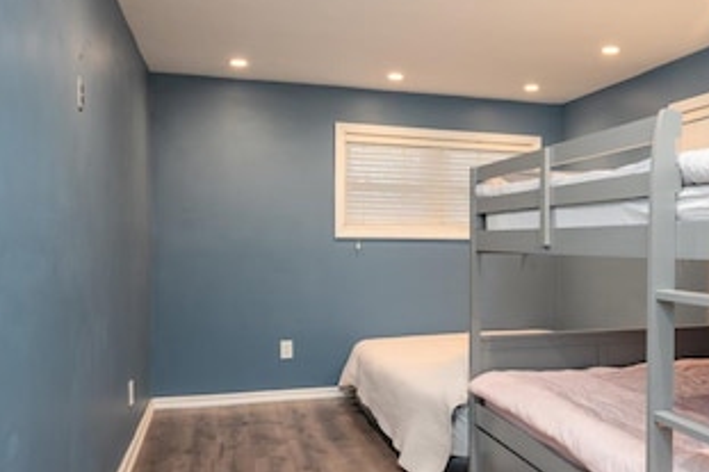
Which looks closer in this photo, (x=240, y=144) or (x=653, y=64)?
(x=653, y=64)

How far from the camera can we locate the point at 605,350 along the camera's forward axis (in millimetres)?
3280

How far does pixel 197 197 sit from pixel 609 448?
352cm

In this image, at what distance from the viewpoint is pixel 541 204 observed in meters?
2.53

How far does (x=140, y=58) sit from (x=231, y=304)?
1678 mm

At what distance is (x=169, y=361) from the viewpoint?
15.7 feet

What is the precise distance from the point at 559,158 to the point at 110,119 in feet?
6.39

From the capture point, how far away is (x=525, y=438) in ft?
8.59

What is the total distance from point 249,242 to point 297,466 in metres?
1.85

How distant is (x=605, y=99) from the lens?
184 inches

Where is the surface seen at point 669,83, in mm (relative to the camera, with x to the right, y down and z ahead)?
(1952, -950, 3917)

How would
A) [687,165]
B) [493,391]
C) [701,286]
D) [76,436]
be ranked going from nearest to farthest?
1. [687,165]
2. [76,436]
3. [493,391]
4. [701,286]

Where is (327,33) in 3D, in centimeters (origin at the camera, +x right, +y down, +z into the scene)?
(-12, -108, 370)

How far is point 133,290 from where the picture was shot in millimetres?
3837

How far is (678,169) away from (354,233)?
11.1ft

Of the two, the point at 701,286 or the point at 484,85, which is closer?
the point at 701,286

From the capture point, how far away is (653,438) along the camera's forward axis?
169 cm

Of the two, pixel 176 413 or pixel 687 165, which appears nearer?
pixel 687 165

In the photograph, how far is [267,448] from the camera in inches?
150

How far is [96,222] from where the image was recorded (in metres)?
2.81

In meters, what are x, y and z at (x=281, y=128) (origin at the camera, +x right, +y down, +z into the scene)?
(-0.48, -0.75, 4.95)

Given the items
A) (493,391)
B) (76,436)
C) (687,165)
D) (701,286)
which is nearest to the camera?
(687,165)

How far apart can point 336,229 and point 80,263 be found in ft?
8.59
